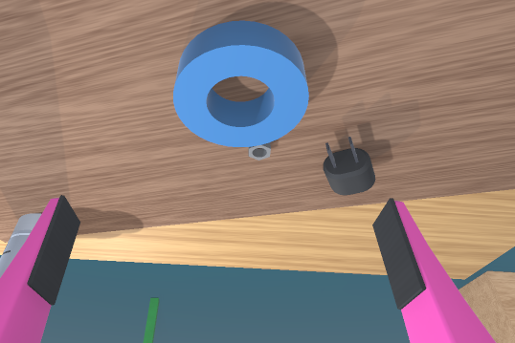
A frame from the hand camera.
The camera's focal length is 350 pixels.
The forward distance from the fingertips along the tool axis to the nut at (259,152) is 8 cm.
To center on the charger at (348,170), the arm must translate right.
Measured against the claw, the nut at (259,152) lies right.
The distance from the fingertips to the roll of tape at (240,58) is 7 cm.
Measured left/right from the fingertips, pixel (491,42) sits 12 cm right.
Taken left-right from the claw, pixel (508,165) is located 18 cm right.
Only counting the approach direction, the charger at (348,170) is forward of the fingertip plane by 7 cm.
